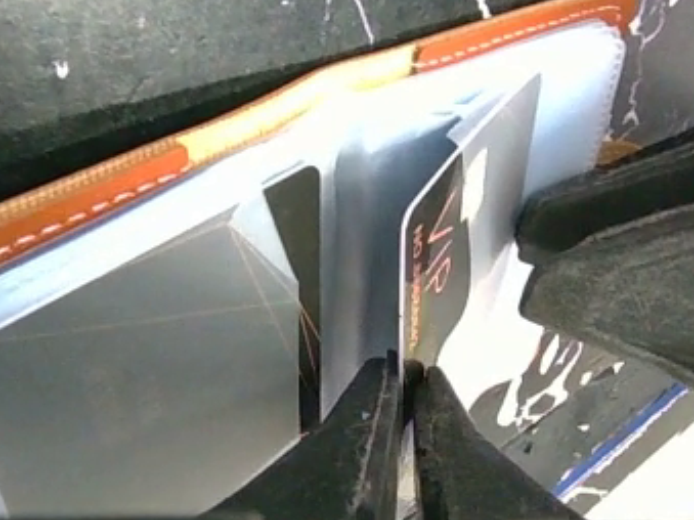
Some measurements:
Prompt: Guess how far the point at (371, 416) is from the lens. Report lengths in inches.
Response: I'd estimate 4.3 inches.

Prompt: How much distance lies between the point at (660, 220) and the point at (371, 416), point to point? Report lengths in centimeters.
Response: Roughly 6.5 centimeters in a straight line.

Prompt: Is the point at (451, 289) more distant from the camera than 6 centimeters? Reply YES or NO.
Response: YES.

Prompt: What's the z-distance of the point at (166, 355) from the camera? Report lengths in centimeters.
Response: Somewhere near 11.1 centimeters.

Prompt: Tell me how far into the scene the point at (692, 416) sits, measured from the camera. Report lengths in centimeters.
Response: 42.4 centimeters from the camera.

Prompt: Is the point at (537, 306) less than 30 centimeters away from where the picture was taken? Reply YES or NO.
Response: YES.

